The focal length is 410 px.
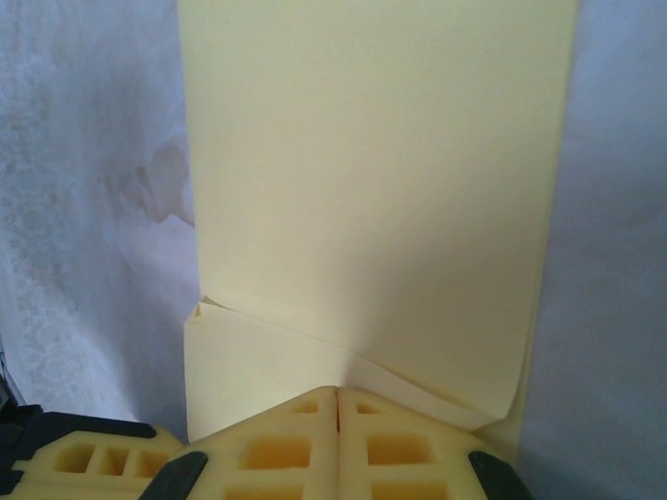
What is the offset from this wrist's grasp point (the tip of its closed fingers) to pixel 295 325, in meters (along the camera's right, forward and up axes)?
(-0.010, 0.008, 0.018)

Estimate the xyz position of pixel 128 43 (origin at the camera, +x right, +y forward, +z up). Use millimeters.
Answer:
(-71, 141, 74)

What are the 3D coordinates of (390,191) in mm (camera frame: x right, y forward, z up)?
(11, 76, 12)

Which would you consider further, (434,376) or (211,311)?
(211,311)

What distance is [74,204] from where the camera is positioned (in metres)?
0.216

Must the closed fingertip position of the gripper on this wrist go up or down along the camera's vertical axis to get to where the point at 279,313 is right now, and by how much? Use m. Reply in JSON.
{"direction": "up", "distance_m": 0.020}

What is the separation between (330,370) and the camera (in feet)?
0.312

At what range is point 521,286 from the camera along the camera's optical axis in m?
0.063

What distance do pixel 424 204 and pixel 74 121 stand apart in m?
0.194

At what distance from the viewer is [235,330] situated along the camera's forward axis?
12.1 cm

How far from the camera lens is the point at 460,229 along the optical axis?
68 mm

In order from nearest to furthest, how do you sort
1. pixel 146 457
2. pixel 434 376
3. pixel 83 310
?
pixel 434 376 → pixel 146 457 → pixel 83 310

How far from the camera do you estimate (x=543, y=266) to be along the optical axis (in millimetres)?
60

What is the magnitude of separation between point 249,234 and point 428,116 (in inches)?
2.30

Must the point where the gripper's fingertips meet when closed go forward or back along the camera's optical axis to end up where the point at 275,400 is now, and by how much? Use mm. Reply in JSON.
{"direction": "forward", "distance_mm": 20}

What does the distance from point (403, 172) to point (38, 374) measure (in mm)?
452

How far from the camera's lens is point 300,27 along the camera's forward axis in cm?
8.5

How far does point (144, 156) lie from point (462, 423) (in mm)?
135

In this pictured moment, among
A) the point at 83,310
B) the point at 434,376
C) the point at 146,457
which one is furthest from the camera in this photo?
the point at 83,310

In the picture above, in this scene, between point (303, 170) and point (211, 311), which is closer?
point (303, 170)

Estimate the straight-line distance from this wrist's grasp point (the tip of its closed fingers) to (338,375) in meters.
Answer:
0.008

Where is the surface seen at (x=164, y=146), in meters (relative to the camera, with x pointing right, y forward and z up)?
(-0.056, 0.135, 0.036)

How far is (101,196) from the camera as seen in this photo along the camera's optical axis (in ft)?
0.607

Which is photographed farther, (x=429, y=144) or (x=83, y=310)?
(x=83, y=310)

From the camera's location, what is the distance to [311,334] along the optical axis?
0.322 ft

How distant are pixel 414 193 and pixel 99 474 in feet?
0.430

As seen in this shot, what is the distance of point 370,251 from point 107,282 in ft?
0.545
